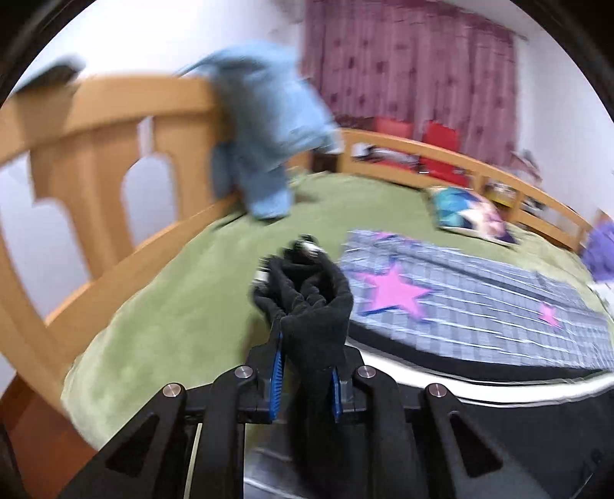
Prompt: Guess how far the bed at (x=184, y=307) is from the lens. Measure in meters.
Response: 0.352 meters or so.

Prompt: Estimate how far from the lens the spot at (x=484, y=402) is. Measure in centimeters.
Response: That's 21.5 centimeters.

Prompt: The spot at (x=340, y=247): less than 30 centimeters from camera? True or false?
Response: false

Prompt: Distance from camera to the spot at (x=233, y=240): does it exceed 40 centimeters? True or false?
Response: true

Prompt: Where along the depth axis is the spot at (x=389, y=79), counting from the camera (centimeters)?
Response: The camera is 166.8 centimeters from the spot at (x=389, y=79).

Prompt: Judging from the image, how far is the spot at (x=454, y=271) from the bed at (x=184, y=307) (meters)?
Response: Straight line: 0.561 meters.

